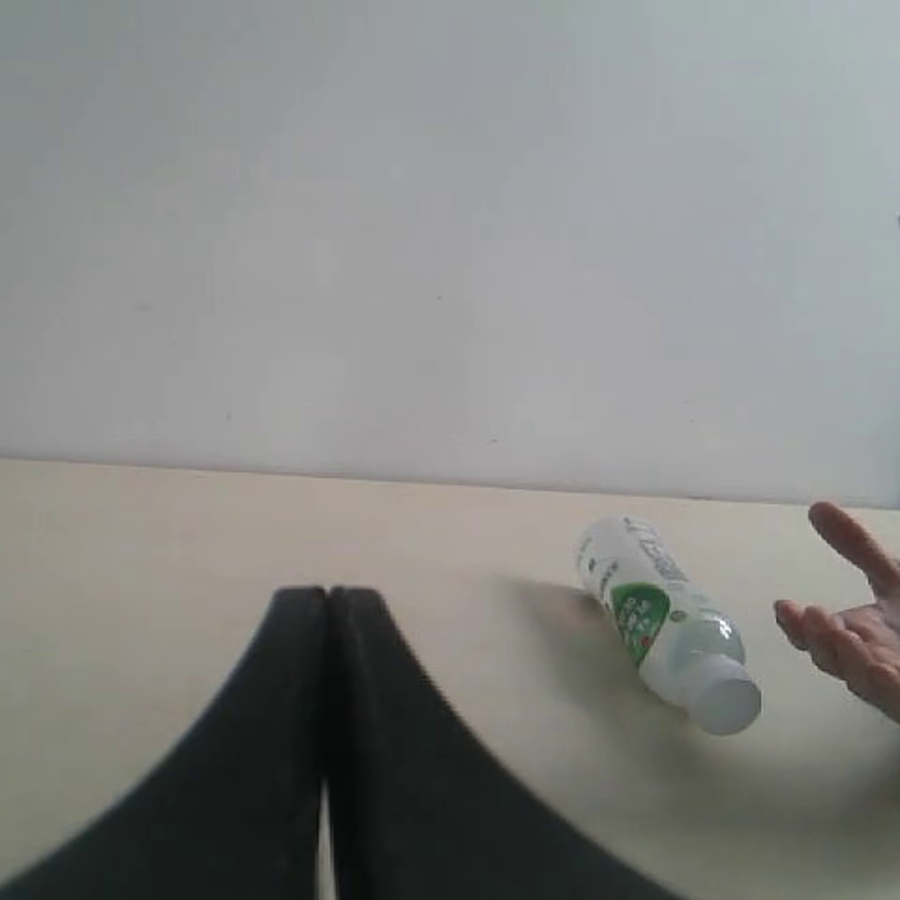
Compared to 8.9 cm, is the white-green labelled bottle located at <687, 647> wider?
A) No
B) Yes
Answer: A
